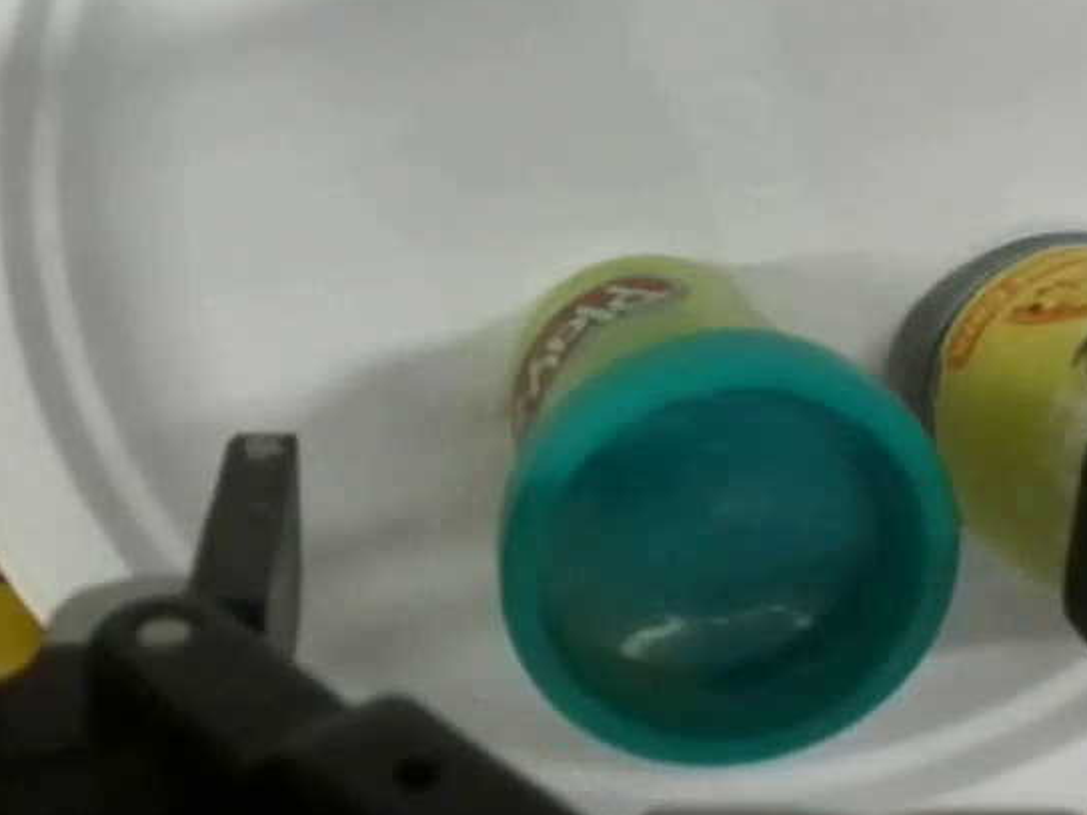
### Judging by the image, how wide do you think the teal lid at column 733, row 521 is?
Options: 101 mm | 49 mm | 207 mm
49 mm

### Compute the depth of the teal lid at column 733, row 521 in camera coordinates.
Options: 342 mm | 160 mm
160 mm

